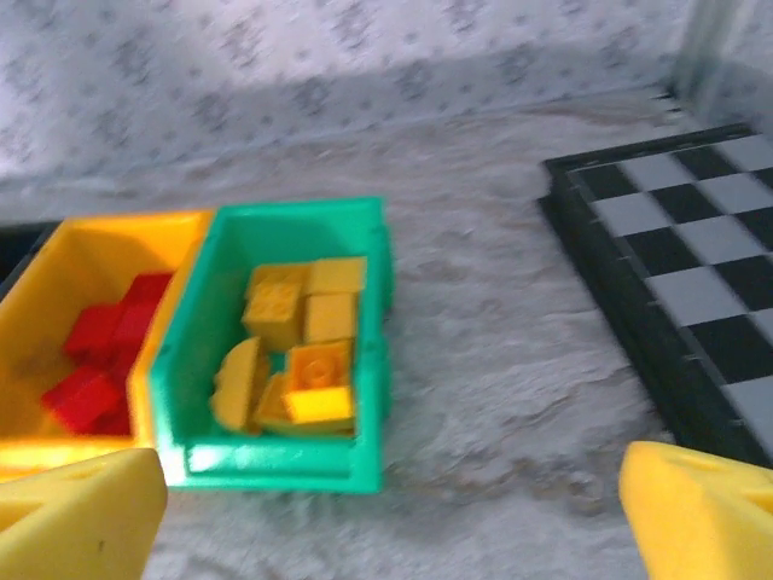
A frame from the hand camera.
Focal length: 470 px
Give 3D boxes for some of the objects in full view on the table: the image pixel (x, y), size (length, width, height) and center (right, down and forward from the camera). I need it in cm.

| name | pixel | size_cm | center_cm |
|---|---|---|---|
| green plastic bin | [195, 452] | [17.7, 12.3, 8.0] | [-5.6, 3.3, 29.8] |

